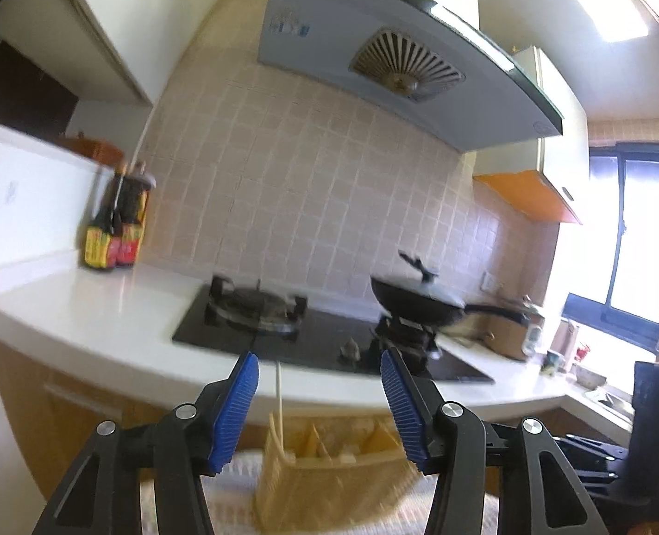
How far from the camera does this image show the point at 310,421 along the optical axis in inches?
10.15

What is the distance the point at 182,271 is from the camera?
816 millimetres

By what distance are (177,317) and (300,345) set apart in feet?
0.793

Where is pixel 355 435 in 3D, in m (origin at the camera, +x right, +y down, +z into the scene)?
(0.031, 0.191, 0.284)

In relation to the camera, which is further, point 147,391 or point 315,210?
point 315,210

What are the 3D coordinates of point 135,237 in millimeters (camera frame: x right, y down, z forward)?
(-523, -91, 641)

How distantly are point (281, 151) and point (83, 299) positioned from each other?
71.8 centimetres

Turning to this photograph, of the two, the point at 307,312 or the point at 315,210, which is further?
the point at 315,210

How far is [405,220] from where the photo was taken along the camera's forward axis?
1032mm

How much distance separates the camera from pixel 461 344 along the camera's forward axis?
981mm

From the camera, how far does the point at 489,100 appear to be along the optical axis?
2.176ft

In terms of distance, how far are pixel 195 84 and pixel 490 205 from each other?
1305 millimetres

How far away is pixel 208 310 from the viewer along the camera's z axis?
1.789 feet

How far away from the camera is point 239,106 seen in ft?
2.609

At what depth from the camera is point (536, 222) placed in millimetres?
1246

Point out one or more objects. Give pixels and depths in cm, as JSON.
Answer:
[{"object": "white kitchen worktop", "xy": [89, 312], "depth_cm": 33.3}]

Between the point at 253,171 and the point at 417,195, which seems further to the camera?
the point at 417,195

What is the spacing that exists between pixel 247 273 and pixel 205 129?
0.496 metres
